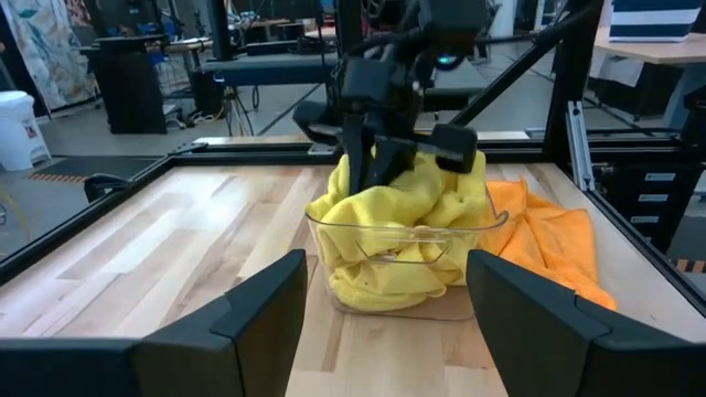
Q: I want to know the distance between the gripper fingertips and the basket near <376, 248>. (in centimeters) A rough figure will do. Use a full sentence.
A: The Euclidean distance from the gripper fingertips to the basket near <376, 248> is 19 cm.
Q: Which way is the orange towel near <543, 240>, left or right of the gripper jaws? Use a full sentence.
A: Compared with the jaws, the orange towel near <543, 240> is off to the right.
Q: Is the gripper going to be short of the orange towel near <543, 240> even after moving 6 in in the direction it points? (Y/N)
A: Y.
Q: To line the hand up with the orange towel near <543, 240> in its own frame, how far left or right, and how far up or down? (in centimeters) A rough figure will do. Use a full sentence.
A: The in-plane displacement from the gripper axis to the orange towel near <543, 240> amounts to 20 cm to the right and 12 cm down.
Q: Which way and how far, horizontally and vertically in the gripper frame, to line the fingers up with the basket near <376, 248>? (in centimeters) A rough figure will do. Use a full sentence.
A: Aligning the claw with the basket near <376, 248> in the gripper's own frame takes 1 cm to the right and 8 cm down.
